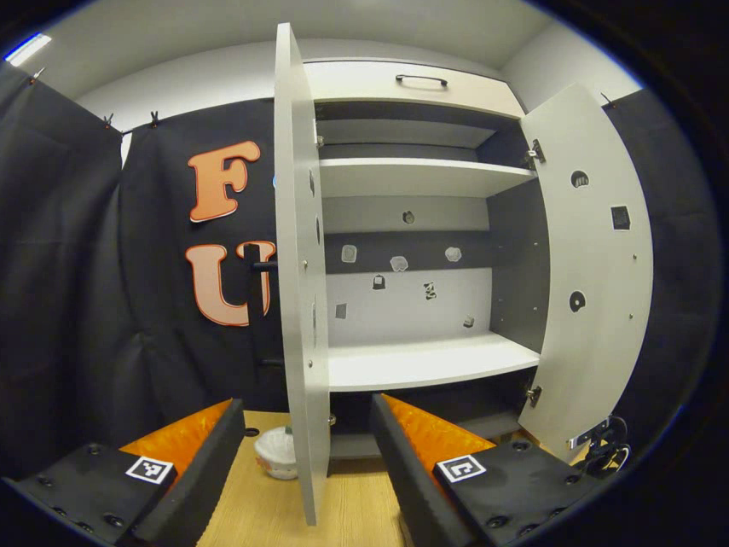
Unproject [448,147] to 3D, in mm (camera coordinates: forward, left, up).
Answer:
(732, -275, 431)

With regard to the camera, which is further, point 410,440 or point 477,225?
point 477,225

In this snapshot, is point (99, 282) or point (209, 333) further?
point (209, 333)

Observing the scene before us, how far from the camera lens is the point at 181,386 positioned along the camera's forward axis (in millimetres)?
775

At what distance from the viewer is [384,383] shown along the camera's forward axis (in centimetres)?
46.3

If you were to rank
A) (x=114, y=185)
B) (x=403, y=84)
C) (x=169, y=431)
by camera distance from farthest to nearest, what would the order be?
(x=114, y=185) → (x=403, y=84) → (x=169, y=431)

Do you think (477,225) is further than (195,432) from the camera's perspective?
Yes

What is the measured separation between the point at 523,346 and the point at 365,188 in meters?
0.615

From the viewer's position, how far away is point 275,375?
88.0 cm

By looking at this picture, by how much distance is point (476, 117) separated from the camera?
20.38 inches

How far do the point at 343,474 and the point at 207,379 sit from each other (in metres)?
0.676

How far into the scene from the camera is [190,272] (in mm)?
800

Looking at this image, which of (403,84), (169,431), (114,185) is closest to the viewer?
(169,431)

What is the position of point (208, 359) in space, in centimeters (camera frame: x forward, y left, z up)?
(83.7, 56.0, -36.5)

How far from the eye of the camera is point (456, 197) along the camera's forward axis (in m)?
0.751

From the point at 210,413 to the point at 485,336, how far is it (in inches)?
30.73

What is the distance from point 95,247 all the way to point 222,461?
945mm

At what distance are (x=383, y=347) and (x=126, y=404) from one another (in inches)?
34.72

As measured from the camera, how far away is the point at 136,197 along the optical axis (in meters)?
0.724

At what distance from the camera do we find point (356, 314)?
0.749 metres

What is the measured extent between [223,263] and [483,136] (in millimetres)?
917

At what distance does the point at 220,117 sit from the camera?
2.533ft

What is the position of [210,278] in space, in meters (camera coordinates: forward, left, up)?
(0.807, 0.512, -0.017)
